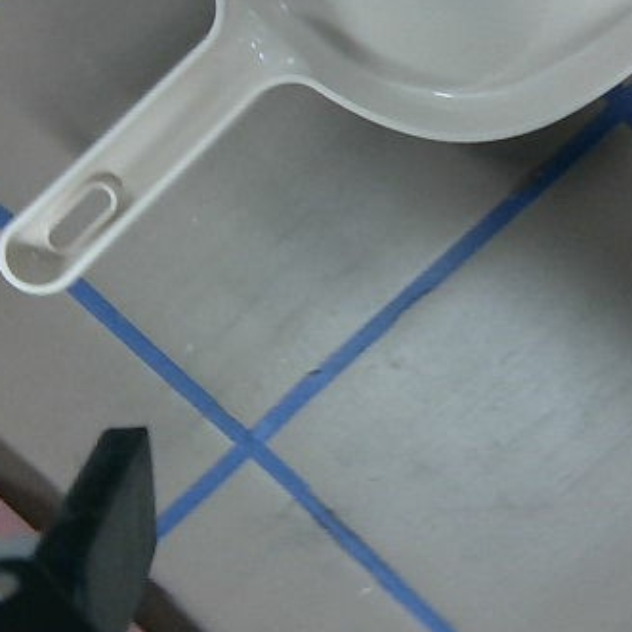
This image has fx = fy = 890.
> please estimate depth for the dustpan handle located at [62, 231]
35 cm
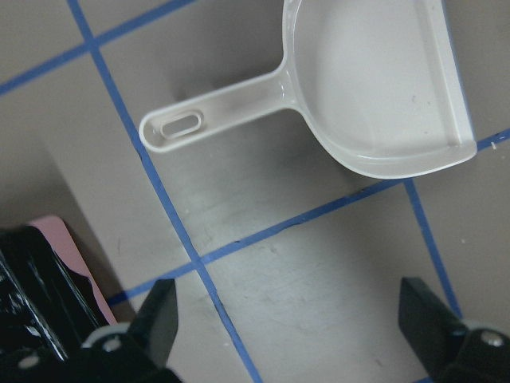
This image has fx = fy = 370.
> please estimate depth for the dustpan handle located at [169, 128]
30 cm
